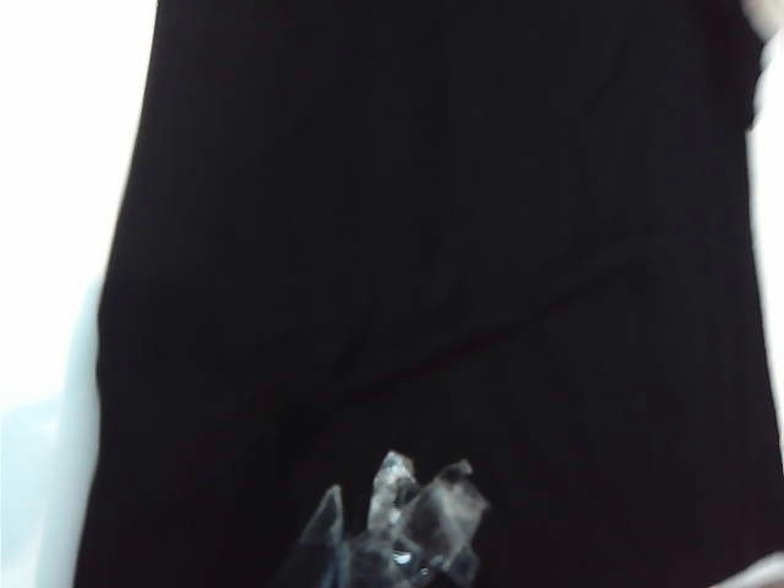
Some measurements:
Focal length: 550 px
How far should you strafe to line up with the black fabric at 430,245?
1.9 centimetres to the right.
Report the distance the black fabric at 430,245 lies ahead of the fingertips along the gripper's heading.
A: 6.8 centimetres B: 13.9 centimetres
B
